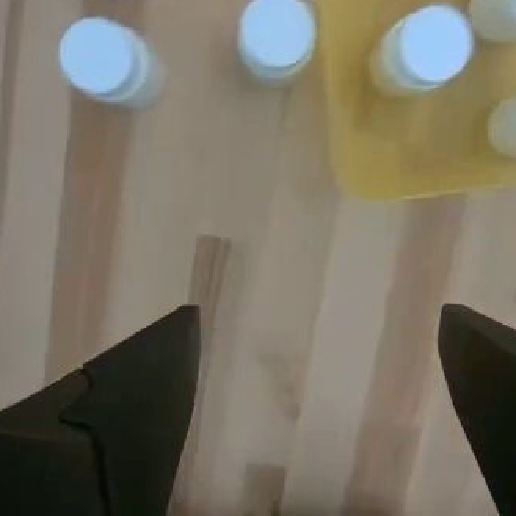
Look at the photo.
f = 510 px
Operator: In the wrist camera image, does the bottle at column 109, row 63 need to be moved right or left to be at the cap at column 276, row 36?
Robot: Right.
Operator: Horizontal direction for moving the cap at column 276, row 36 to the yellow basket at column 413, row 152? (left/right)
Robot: Right.
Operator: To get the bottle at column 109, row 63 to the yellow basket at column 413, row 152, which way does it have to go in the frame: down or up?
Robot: Down.
